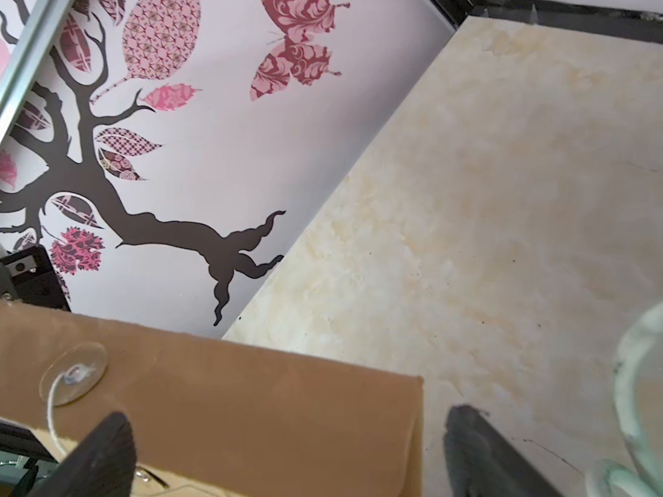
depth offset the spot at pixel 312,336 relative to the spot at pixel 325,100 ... -4.1in
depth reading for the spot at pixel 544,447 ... 12.2in
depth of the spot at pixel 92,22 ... 18.8in
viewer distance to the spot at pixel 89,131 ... 21.4in
